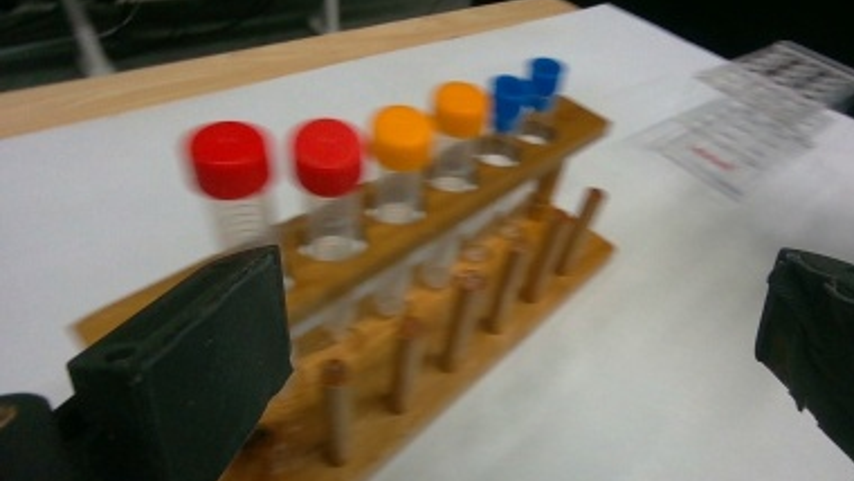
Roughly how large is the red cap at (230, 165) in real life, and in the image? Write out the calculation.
Physical span ≈ 1.9 cm
Edges: (222, 121), (236, 198)
Apparent span = √((236 - 222)² + (198 - 121)²) = 78 px
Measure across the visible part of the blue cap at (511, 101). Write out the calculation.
Physical span ≈ 2.0 cm
Edges: (511, 77), (511, 129)
Apparent span = 129 - 77 = 52 px
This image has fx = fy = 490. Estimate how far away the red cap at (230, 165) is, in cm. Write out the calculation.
Depth = focal length · physical span / apparent span = 490 · 1.9 / 78 = 11.9 cm
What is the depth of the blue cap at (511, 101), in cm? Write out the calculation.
Depth = focal length · physical span / apparent span = 490 · 2.0 / 52 = 18.8 cm
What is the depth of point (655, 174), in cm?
39.1
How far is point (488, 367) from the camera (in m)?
0.234
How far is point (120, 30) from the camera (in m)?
1.574
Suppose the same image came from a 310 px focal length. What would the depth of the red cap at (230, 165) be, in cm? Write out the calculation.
Depth = focal length · physical span / apparent span = 310 · 1.9 / 78 = 7.6 cm
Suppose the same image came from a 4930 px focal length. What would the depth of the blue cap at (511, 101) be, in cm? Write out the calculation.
Depth = focal length · physical span / apparent span = 4930 · 2.0 / 52 = 189.6 cm
